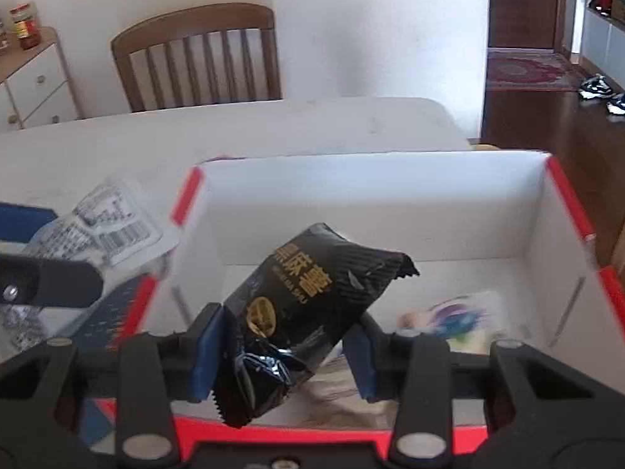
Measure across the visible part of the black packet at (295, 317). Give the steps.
True span ≈ 3.2 cm
Endpoints: (253, 272), (329, 353)
Span in the image = √((329 - 253)² + (353 - 272)²) = 111 px
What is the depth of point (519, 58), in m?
2.578
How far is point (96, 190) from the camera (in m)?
0.206
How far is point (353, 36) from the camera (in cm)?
123.4
